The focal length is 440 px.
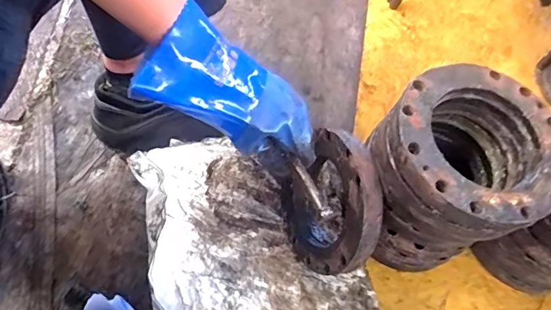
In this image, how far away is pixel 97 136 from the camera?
2.351 feet

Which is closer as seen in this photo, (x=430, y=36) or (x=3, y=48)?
(x=3, y=48)

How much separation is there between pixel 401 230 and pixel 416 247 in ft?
0.12

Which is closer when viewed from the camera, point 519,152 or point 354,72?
point 519,152

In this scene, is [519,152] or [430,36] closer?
[519,152]

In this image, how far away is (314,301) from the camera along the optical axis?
62.4 cm

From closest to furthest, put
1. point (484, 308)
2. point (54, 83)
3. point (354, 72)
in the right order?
point (484, 308) < point (54, 83) < point (354, 72)

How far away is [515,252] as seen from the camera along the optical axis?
61.5 centimetres

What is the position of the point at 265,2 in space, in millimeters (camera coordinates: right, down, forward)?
(-21, -309, 885)

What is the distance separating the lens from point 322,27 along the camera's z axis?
89.2cm

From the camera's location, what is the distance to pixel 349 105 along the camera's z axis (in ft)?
2.64

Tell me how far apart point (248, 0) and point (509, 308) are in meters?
0.72

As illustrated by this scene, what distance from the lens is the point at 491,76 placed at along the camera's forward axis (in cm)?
52.8

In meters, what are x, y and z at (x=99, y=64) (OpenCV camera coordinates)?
(-0.312, -0.160, 0.775)

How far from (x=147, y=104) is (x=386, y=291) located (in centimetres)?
45.7

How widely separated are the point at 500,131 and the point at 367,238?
0.708 ft

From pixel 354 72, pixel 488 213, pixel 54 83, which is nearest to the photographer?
pixel 488 213

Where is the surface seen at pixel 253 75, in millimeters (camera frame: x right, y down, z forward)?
(-21, -77, 422)

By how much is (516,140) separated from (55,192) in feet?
2.14

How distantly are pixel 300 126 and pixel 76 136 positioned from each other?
0.45 meters

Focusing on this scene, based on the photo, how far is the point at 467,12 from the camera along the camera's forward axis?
91.7 cm

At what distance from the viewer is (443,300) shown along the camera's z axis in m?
0.67

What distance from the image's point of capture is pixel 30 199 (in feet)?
2.15
